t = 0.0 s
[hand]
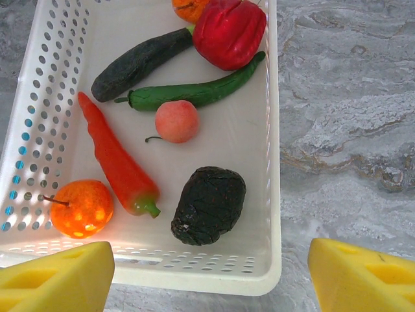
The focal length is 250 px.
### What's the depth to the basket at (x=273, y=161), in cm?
The photo places the basket at (x=273, y=161) at a depth of 17.9 centimeters.

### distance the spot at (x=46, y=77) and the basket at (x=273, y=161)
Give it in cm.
The distance of the spot at (x=46, y=77) from the basket at (x=273, y=161) is about 26.4 centimeters.

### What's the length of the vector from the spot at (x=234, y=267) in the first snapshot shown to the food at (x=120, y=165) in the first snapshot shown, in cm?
The distance separating the spot at (x=234, y=267) in the first snapshot shown and the food at (x=120, y=165) in the first snapshot shown is roughly 15.5 centimeters.

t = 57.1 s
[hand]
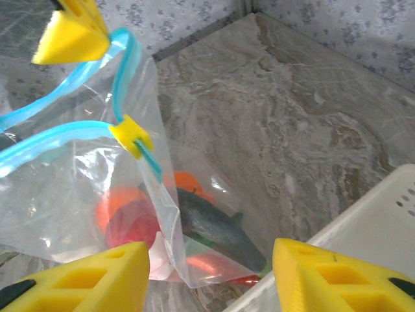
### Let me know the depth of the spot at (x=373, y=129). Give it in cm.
The spot at (x=373, y=129) is at a depth of 39.0 centimeters.

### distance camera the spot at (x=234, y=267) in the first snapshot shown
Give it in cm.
Relative to the camera, the spot at (x=234, y=267) in the first snapshot shown sits at a depth of 19.0 centimeters.

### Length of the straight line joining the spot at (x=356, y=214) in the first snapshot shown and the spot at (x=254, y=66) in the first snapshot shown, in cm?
Taking depth into account, the spot at (x=356, y=214) in the first snapshot shown and the spot at (x=254, y=66) in the first snapshot shown are 18.0 centimeters apart.

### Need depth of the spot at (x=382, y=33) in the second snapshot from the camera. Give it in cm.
The spot at (x=382, y=33) in the second snapshot has a depth from the camera of 42.8 centimeters.

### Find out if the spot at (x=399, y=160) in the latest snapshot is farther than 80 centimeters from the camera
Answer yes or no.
no

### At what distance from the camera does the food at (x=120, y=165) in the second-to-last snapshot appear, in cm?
Measured from the camera, the food at (x=120, y=165) in the second-to-last snapshot is 26.6 centimeters away.

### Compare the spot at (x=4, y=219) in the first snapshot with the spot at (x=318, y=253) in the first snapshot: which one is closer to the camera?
Between the spot at (x=4, y=219) in the first snapshot and the spot at (x=318, y=253) in the first snapshot, the one more in the foreground is the spot at (x=318, y=253) in the first snapshot.

